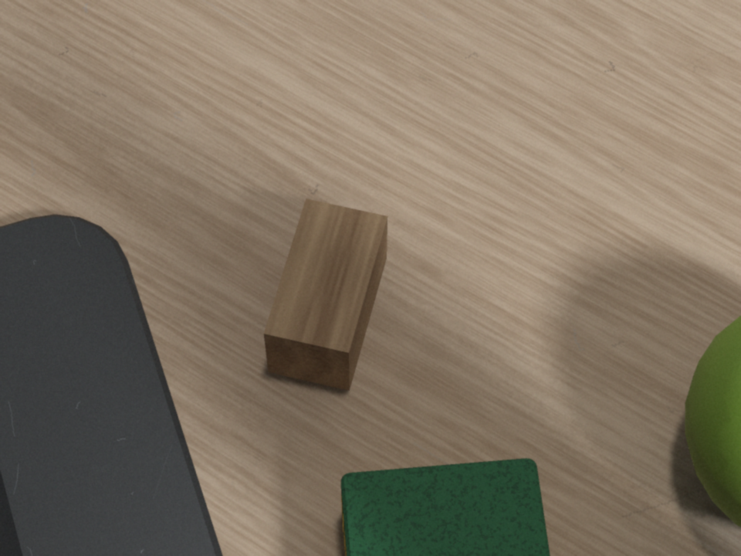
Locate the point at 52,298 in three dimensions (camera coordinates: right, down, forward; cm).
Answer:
(-9.9, 0.6, 53.3)

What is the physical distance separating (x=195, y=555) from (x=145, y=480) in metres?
0.028

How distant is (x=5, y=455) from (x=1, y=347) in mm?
36

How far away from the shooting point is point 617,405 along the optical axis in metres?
0.527

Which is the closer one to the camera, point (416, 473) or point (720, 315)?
point (416, 473)

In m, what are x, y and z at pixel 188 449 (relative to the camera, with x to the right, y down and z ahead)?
(-0.055, 0.052, 0.520)

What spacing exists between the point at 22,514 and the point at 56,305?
0.227 feet

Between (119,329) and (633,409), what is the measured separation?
160 mm

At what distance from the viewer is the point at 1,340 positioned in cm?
52.6

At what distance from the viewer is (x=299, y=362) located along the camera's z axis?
1.708 ft

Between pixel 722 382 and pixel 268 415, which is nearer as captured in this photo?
pixel 722 382

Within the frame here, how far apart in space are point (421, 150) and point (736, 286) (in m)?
0.113

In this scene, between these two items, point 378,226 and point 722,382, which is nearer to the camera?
point 722,382

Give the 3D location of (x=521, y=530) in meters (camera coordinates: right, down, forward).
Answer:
(0.042, 0.071, 0.478)

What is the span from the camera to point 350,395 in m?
0.529

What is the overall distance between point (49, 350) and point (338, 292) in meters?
0.091

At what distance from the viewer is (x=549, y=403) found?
528mm

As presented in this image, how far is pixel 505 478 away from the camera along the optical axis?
485 mm

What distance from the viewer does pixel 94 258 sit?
21.27 inches

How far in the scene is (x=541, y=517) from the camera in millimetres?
480

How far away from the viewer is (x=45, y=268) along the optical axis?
1.767 ft
